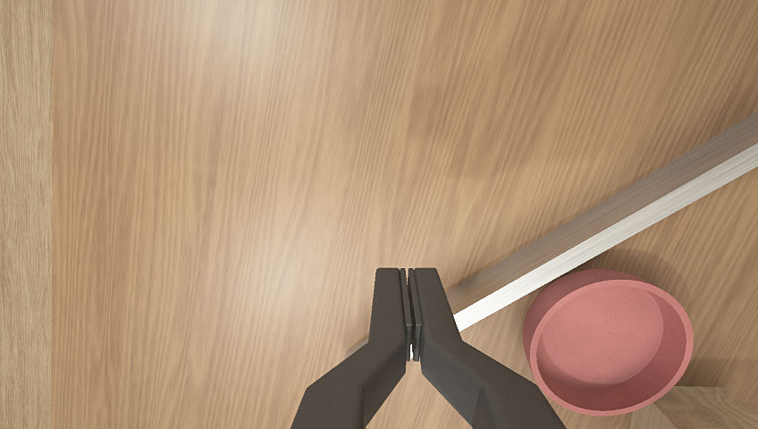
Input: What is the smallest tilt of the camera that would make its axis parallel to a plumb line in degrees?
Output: 15
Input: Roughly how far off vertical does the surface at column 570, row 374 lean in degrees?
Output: 90
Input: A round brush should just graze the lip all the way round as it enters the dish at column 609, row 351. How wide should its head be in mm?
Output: 67
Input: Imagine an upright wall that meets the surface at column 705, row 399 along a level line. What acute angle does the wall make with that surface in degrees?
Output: 0
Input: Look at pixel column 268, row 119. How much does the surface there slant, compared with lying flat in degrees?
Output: 0
